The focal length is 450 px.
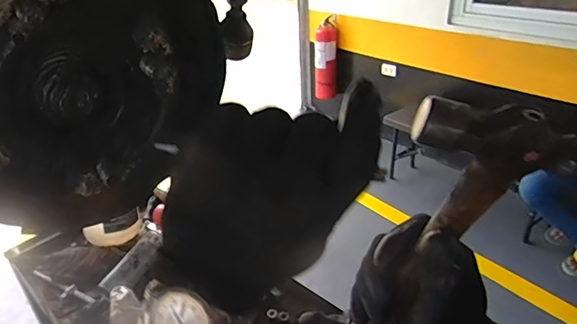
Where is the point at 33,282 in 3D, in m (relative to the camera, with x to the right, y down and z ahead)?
(-0.633, 0.299, 1.032)

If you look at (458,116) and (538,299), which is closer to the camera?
(458,116)

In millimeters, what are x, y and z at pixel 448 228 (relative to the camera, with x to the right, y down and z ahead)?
(105, 46, 317)

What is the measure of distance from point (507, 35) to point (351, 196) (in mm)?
1898

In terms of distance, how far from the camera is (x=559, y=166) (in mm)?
271

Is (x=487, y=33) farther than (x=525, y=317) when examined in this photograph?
Yes

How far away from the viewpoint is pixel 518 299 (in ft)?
6.55

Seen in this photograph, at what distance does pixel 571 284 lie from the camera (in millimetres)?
2164

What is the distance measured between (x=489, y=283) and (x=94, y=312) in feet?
5.59

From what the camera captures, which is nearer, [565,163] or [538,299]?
[565,163]

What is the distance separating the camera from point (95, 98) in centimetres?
25.1

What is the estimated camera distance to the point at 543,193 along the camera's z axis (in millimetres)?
1927

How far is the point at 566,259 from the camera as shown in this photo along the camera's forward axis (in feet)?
6.99

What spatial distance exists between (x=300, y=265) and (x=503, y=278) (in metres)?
1.45

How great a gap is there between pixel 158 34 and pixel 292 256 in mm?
775

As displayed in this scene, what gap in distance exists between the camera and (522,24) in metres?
2.36

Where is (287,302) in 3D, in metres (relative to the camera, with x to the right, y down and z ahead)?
(-0.005, 0.308, 0.977)

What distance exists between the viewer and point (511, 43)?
248.3 cm

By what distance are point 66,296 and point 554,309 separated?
189.3 cm

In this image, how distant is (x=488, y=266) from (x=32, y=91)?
2.22 meters

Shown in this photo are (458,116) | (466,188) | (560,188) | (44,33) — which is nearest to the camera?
(44,33)

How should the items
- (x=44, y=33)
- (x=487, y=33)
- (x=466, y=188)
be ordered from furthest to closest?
(x=487, y=33), (x=466, y=188), (x=44, y=33)

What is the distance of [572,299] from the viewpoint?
86.11 inches
